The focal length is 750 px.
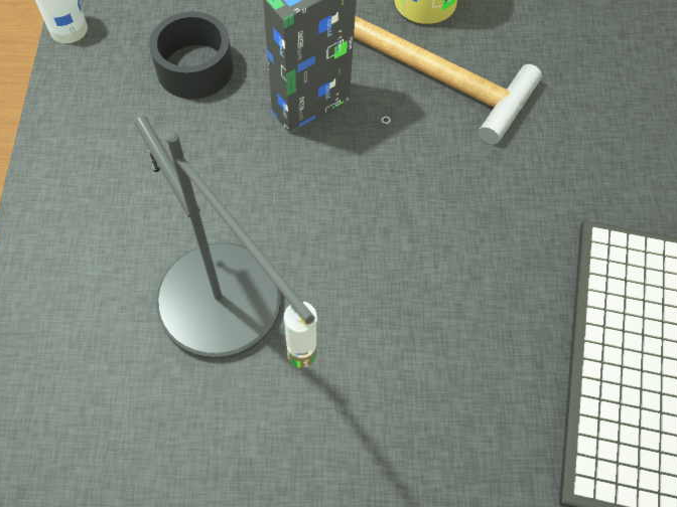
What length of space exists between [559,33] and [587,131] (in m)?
0.151

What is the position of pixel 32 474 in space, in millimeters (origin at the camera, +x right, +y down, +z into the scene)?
(-287, 208, 691)

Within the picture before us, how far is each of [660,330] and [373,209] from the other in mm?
318

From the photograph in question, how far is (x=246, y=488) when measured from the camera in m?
0.692

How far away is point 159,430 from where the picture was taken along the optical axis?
0.714 m

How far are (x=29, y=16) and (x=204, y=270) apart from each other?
5.551ft

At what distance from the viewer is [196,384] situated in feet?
2.412

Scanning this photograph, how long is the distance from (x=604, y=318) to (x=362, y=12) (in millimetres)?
486

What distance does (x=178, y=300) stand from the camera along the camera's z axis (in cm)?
76.0

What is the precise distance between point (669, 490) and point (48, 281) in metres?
0.641

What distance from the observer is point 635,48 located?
3.103ft

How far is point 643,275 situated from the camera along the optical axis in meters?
0.786

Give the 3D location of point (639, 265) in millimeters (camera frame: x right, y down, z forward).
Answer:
(313, 12, 791)

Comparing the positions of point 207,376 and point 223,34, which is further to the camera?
point 223,34

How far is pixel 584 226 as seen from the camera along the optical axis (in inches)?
32.03

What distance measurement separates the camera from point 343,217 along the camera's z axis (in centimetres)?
82.5

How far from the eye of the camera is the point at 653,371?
0.739 metres

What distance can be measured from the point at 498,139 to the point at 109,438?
0.528 metres

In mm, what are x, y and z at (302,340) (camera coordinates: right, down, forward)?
(-21, 50, 429)
